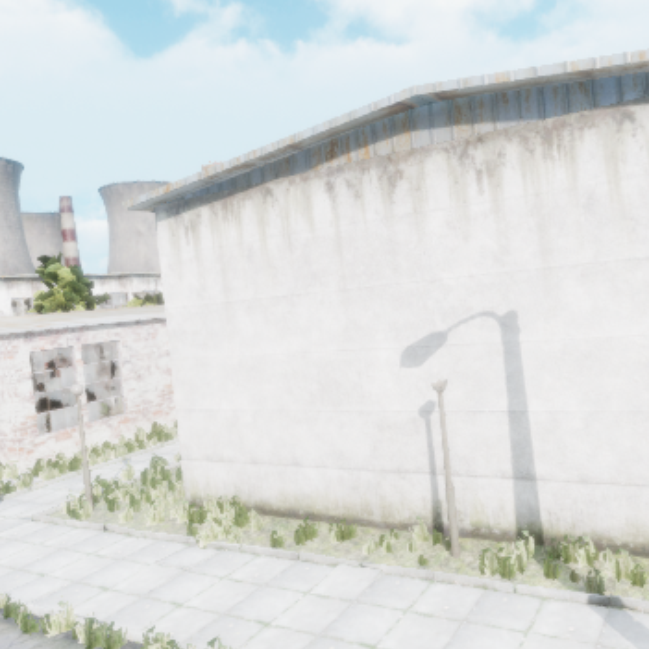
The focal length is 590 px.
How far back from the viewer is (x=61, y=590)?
12696mm

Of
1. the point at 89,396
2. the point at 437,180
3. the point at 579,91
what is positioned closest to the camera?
the point at 579,91

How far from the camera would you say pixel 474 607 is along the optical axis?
9365mm

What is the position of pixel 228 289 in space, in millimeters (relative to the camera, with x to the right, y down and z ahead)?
(-2262, -906, 15146)

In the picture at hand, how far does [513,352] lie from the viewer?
432 inches

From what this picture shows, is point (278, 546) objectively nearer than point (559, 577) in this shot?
No

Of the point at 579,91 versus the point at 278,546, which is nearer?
the point at 579,91

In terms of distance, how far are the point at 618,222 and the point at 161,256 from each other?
454 inches

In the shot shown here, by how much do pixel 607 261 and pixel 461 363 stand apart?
3459 millimetres

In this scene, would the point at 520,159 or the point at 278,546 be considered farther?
the point at 278,546

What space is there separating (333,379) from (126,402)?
1601cm

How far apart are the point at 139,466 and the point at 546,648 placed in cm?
1681

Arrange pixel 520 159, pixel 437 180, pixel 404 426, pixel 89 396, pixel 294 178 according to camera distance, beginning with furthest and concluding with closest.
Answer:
pixel 89 396
pixel 294 178
pixel 404 426
pixel 437 180
pixel 520 159

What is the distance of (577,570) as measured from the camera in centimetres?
989

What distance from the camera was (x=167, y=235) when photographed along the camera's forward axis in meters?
16.2

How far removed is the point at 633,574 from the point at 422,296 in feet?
20.4

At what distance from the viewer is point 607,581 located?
9.36 metres

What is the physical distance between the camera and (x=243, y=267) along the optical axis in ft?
48.5

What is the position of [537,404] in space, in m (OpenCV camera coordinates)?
(4.05, 1.50, 10.79)

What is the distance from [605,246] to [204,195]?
387 inches

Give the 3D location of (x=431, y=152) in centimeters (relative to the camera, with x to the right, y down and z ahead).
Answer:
(218, -347, 1157)

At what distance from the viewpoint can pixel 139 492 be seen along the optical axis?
17.7m

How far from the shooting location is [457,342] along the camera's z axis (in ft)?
38.2
